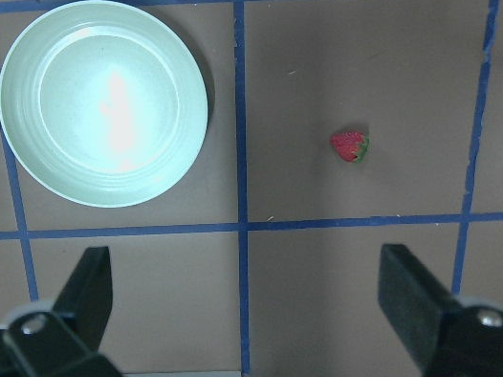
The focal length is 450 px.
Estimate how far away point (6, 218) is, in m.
0.481
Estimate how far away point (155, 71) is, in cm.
43.1
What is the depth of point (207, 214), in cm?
48.0
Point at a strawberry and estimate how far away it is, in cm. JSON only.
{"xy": [350, 144], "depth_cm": 43.2}
